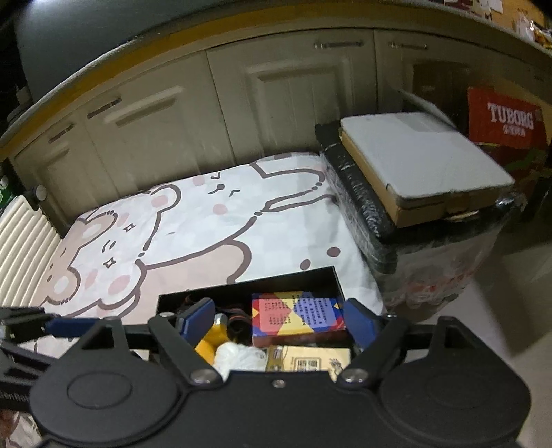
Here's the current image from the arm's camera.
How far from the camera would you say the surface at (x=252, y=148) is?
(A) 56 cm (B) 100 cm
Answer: A
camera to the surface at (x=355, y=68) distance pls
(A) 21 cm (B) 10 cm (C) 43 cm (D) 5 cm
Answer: C
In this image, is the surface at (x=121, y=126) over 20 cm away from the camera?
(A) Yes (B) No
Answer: A
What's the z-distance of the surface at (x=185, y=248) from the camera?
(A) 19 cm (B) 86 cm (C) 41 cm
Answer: C
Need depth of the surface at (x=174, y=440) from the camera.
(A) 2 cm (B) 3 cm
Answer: B
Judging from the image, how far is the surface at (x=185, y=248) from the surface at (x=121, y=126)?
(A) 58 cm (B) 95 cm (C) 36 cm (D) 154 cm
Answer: C
